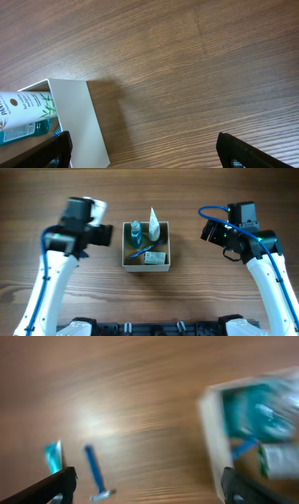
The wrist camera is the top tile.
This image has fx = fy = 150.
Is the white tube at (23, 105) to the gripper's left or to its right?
That's left.
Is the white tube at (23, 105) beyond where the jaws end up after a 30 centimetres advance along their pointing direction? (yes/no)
No
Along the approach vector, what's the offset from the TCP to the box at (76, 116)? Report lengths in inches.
Around 5.8 inches forward.
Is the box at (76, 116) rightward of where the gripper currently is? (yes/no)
No
